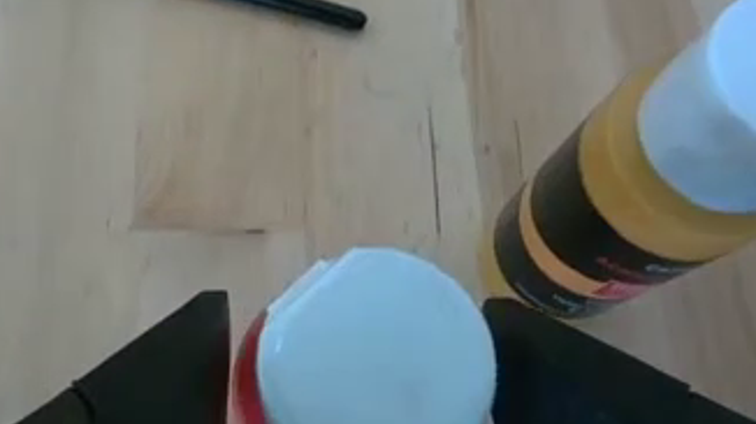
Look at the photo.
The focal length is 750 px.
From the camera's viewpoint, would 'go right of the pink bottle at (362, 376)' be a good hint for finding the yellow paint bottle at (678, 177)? yes
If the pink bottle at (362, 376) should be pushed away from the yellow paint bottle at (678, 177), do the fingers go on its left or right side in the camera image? right
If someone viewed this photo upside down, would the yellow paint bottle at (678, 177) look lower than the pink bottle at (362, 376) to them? yes
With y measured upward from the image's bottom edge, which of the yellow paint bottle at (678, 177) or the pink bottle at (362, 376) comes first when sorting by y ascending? the pink bottle
